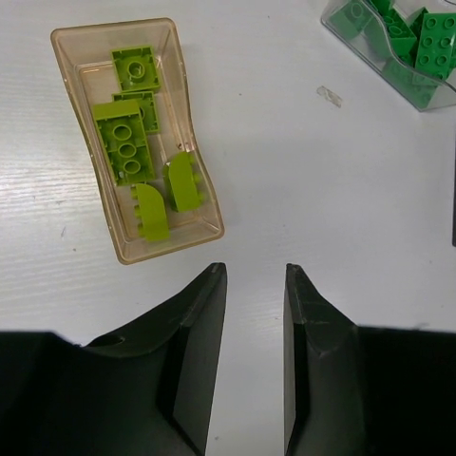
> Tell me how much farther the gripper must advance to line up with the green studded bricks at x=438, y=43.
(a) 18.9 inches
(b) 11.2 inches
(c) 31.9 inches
b
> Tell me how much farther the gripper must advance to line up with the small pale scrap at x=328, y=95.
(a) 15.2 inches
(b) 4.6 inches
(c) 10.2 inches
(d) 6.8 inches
c
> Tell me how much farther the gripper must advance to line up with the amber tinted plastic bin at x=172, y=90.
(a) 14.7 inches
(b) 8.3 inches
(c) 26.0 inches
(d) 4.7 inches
b
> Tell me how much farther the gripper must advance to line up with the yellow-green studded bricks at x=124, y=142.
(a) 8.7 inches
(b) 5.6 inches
b
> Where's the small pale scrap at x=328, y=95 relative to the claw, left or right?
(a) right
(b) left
a
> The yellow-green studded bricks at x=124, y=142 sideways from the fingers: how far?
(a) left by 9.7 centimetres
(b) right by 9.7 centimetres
a
